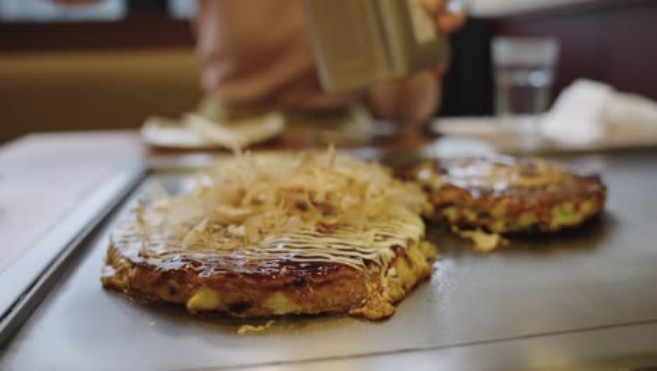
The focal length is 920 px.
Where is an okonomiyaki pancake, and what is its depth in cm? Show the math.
Position in the image: (278, 239)
Opposite edges: (107, 253), (421, 231)
Size in pixels = sqrt((421 - 107)^2 + (253 - 231)^2) = 315 px
Actual size ≈ 18.9 cm
Depth = focal length * actual size / size in pixels = 920 * 18.9 / 315 = 55.2 cm
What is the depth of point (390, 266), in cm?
53.9
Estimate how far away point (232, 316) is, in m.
0.52
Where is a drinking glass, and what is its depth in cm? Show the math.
Position in the image: (522, 80)
Opposite edges: (517, 132), (527, 38)
Size in pixels = sqrt((527 - 517)^2 + (132 - 38)^2) = 95 px
Actual size ≈ 9.6 cm
Depth = focal length * actual size / size in pixels = 920 * 9.6 / 95 = 93.0 cm
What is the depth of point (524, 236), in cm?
61.5
